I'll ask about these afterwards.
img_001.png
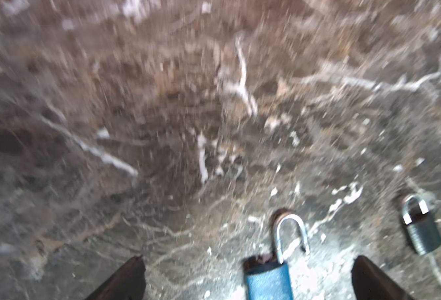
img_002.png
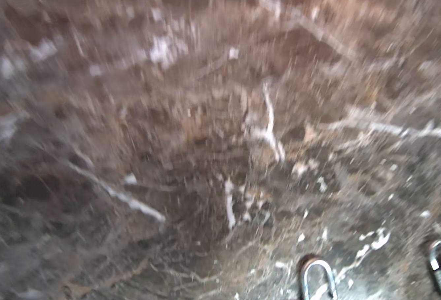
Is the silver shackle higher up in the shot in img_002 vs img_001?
no

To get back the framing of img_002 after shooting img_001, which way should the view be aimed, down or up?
up

